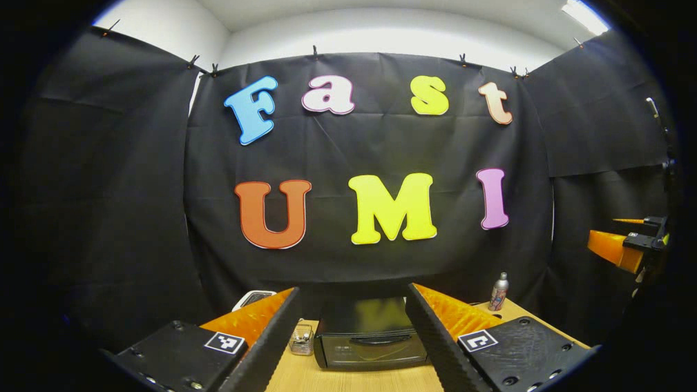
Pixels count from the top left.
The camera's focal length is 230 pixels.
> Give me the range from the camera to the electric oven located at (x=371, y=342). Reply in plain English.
0.373 metres.
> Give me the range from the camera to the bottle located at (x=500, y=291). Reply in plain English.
0.577 metres.
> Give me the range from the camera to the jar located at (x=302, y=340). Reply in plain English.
0.517 metres.
